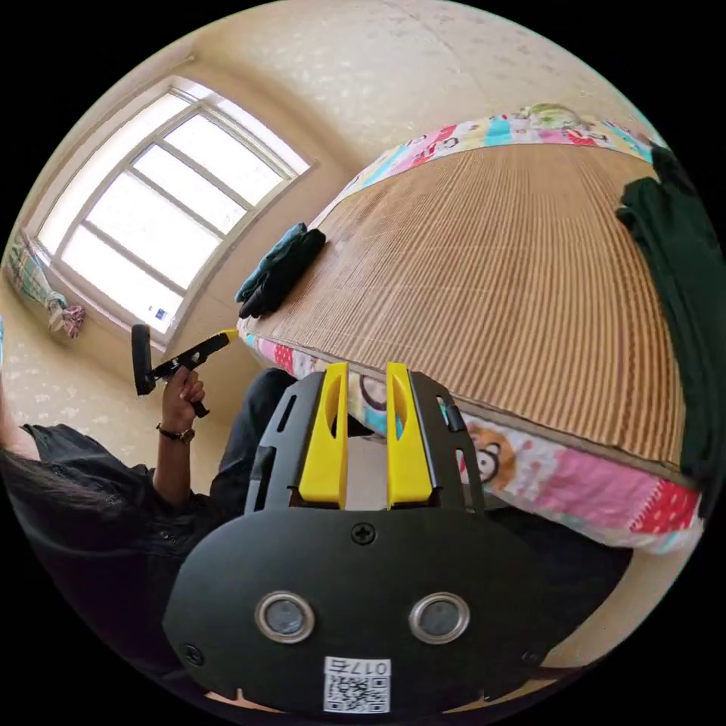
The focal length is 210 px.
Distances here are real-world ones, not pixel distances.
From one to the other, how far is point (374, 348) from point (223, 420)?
1.294m

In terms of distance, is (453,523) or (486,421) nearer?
(453,523)

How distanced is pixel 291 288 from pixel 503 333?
537 millimetres

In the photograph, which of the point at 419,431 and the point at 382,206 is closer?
the point at 419,431

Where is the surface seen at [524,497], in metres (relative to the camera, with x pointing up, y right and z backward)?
(-0.102, 0.129, -0.123)

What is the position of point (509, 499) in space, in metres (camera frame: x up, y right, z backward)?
(-0.109, 0.124, -0.135)

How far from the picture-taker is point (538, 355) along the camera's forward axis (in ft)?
0.455

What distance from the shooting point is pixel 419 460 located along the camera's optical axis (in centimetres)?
6.8

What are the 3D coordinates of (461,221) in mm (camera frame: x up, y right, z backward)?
(231, 151, -259)

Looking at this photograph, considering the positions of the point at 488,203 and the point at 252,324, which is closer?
the point at 488,203

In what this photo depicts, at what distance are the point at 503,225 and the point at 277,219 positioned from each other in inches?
51.54

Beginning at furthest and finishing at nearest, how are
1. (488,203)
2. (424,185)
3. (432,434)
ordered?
(424,185)
(488,203)
(432,434)

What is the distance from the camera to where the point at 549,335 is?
0.137 metres

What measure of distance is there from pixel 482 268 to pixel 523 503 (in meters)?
0.241

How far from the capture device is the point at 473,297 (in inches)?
7.85

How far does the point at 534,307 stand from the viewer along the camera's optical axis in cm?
15.5

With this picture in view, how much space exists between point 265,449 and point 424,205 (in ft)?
1.572

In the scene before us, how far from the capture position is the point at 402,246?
0.312m

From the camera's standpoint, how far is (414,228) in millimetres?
316

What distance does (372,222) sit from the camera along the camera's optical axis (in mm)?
439

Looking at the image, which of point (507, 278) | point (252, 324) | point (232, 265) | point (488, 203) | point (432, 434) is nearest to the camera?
point (432, 434)

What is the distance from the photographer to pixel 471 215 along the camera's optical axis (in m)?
0.250

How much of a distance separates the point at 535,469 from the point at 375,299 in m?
0.272
